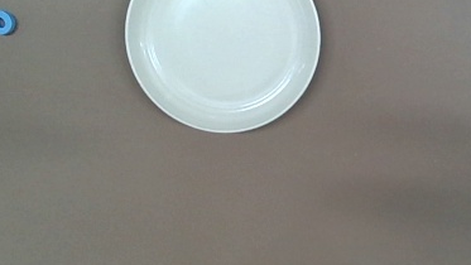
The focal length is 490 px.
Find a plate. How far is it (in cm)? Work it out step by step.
Position in the image: (224, 32)
Edge pixels: (125, 35), (320, 35)
Size in pixels = 320 - 125 = 195 px
Physical size: about 19.9 cm
Distance from the camera = focal length * physical size / size in pixels = 490 * 19.9 / 195 = 50.0 cm
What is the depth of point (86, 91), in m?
0.534
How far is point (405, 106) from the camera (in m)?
0.547
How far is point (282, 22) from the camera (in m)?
0.514
